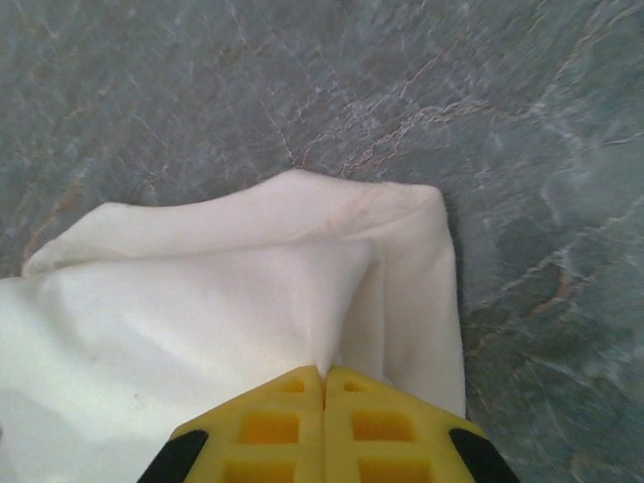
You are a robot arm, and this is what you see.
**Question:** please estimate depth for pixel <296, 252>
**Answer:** about 5 in

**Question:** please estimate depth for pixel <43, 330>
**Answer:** about 6 in

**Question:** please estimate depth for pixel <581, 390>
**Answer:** about 4 in

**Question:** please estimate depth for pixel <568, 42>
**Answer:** about 4 in

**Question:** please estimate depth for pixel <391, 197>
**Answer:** about 5 in

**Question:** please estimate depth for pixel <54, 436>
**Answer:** about 6 in

